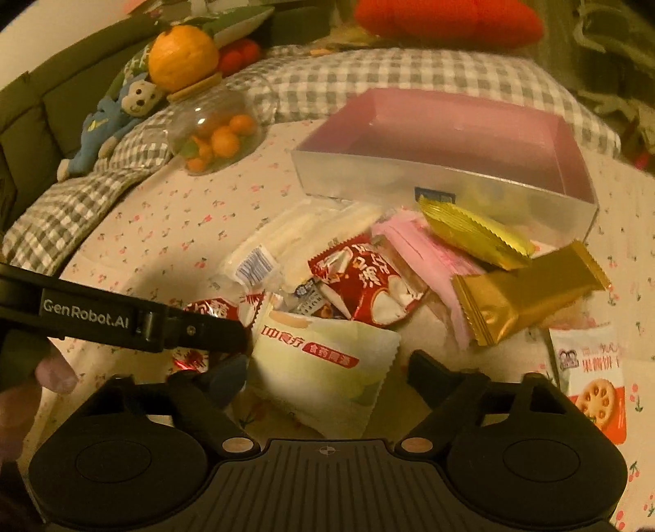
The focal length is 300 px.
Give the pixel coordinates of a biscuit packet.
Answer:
(593,380)

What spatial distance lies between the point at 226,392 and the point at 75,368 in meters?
0.235

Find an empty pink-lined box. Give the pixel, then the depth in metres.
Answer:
(450, 138), 0.312 metres

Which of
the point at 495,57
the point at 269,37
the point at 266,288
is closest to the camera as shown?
the point at 266,288

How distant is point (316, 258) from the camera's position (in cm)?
19.0

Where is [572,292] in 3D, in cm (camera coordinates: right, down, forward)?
(13.7, 0.6, 13.1)

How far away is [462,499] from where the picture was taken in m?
0.039

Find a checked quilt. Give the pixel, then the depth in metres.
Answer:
(368, 77), 0.364 metres

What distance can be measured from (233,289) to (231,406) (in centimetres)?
9.5

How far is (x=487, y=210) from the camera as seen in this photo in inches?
7.97

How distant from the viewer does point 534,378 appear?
0.079 metres

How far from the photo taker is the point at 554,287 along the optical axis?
0.135 meters

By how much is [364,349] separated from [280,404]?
55mm

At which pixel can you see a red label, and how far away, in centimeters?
[330,355], 14.7 centimeters

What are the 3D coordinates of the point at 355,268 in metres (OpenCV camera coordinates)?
(0.016, -0.008, 0.176)

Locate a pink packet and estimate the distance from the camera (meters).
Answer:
(425, 254), 0.174 meters

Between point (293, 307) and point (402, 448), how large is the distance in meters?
0.139

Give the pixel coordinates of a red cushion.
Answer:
(446,20)

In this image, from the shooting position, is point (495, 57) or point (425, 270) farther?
point (495, 57)

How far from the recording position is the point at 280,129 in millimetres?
421

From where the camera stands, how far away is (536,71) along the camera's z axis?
0.298 metres

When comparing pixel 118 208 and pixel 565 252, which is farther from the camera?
pixel 118 208

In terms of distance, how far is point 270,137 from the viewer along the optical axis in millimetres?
413
